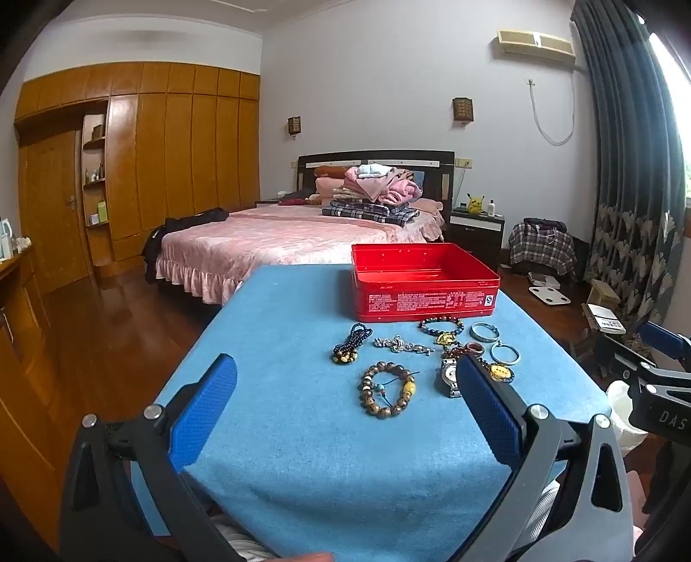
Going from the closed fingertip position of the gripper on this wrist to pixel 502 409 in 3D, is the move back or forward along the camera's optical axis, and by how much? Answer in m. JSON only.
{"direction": "back", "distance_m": 0.066}

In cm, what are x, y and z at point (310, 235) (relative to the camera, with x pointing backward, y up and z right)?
(-119.7, 22.1, -16.7)

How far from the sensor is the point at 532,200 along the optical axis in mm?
1932

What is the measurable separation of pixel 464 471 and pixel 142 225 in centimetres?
331.7

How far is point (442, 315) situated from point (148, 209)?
3.197 m

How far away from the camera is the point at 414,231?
1745 mm

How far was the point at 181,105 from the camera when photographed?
7.214ft

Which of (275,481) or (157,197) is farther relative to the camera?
(157,197)

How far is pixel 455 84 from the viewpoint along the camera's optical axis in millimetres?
1889

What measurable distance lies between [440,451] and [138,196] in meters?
3.293

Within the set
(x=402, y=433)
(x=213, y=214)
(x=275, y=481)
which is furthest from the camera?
(x=213, y=214)

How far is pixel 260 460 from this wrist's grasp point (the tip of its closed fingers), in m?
0.151

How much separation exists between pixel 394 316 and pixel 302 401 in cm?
20.0

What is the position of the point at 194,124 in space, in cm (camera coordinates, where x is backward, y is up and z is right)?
(-247.1, 199.4, -190.2)

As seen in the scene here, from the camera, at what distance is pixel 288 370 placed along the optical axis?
0.303 metres

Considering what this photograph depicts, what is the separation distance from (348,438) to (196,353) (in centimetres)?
24.3

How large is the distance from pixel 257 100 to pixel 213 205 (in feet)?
5.779

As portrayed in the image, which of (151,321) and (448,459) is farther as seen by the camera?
(151,321)

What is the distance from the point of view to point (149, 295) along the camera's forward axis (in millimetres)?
1840

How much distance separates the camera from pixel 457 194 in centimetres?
232.2

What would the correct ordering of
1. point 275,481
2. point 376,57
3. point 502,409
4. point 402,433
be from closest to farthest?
point 502,409 < point 275,481 < point 402,433 < point 376,57

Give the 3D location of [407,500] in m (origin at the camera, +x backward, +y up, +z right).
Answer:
(-0.157, -0.174, 0.049)

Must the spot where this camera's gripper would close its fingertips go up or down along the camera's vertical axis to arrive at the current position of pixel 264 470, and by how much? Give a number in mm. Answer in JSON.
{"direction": "down", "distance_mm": 123}

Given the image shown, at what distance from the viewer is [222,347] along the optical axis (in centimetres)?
34.1

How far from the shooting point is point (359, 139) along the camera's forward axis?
8.705 feet

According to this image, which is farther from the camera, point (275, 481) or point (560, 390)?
point (560, 390)

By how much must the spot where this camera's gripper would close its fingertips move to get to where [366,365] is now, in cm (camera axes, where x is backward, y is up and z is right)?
(-18.4, -6.4, 2.4)
